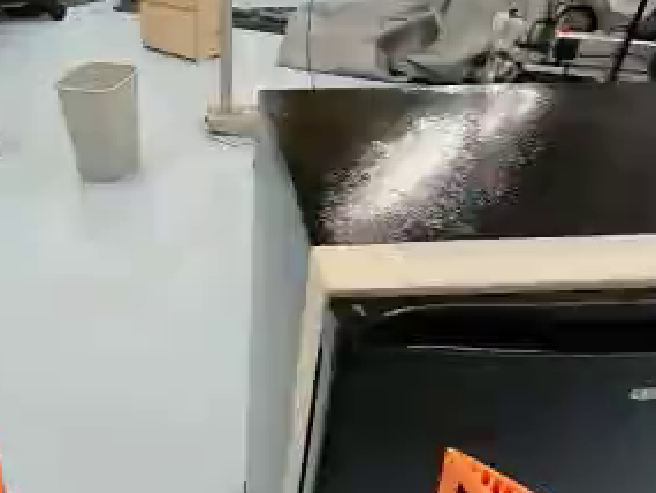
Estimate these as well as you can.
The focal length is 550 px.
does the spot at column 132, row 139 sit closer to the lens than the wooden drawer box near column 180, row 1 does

yes

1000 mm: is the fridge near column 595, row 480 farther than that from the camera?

no

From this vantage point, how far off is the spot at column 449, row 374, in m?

0.355 m

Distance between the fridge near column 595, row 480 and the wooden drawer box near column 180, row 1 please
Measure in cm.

356.9 cm

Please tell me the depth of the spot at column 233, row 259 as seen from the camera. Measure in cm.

179.0 cm

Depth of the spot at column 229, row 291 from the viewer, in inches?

64.5 in

